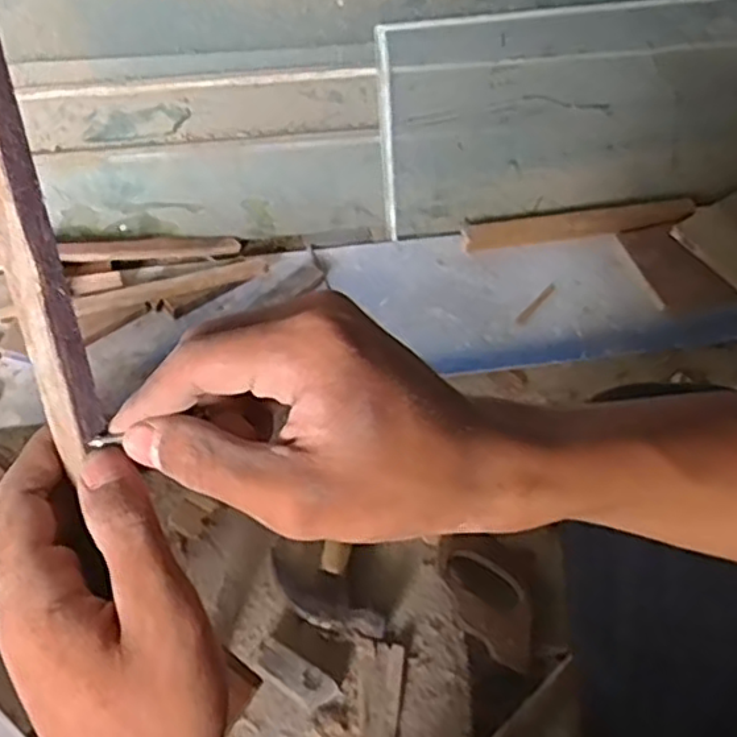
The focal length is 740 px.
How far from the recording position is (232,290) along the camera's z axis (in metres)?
0.96

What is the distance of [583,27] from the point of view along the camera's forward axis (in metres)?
1.02

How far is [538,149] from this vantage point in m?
1.06

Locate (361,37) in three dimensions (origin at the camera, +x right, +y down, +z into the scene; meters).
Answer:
(-0.013, -0.448, 0.954)

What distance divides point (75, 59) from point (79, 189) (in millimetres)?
168

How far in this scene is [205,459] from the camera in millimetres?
238

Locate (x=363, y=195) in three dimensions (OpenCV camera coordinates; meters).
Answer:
(-0.014, -0.249, 1.033)

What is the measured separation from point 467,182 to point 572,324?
9.55 inches

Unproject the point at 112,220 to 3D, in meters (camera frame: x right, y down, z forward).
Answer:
(-0.353, -0.204, 0.959)

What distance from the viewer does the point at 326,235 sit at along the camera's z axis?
41.00 inches

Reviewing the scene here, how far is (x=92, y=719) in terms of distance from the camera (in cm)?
23.4

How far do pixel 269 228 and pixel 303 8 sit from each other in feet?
0.98

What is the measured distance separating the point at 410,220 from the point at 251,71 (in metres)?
0.30

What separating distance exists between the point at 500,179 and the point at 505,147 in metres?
0.05

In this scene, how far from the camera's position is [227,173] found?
3.212 ft

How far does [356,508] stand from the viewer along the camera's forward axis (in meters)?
0.24

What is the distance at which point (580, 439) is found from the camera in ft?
0.92

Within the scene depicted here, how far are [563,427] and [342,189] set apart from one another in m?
0.80
